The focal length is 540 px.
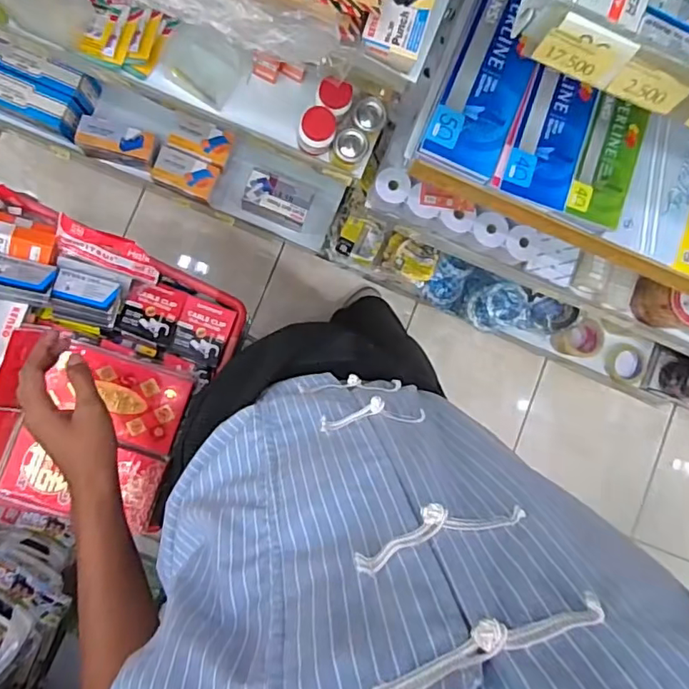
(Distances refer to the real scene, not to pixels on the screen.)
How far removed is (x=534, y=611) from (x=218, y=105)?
853 mm

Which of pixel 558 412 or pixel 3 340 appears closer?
pixel 3 340

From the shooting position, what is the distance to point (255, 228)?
4.434 feet

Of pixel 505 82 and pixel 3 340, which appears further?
pixel 505 82

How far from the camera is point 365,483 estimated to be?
33.3cm

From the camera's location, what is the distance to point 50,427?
452 millimetres

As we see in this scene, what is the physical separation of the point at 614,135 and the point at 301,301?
912 mm

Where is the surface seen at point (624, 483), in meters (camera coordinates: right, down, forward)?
(0.840, 0.412, 1.728)

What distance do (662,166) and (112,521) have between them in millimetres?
810

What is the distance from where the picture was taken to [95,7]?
818mm

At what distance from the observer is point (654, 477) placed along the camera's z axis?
168.6 cm

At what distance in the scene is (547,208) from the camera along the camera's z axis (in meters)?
0.73

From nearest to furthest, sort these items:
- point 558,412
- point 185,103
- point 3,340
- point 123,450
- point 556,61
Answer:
1. point 556,61
2. point 3,340
3. point 123,450
4. point 185,103
5. point 558,412

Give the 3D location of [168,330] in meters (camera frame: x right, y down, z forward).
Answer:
(-0.220, -0.017, 0.655)

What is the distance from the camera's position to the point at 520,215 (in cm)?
75.9

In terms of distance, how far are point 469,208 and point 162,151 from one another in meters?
0.76

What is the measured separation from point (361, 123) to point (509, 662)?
0.82 m

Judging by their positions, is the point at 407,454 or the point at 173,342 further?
the point at 173,342

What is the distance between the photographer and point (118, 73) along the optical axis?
0.84 meters

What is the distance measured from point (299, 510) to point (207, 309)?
1.304 feet

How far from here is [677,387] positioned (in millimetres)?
1472

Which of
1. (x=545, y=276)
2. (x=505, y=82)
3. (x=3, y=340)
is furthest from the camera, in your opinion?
(x=545, y=276)

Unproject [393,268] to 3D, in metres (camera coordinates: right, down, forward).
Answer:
(0.116, -0.183, 1.287)
